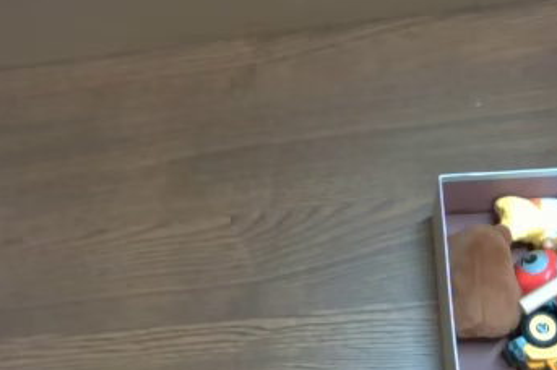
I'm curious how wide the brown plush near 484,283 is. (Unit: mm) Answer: about 57 mm
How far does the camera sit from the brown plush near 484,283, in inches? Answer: about 18.1 in
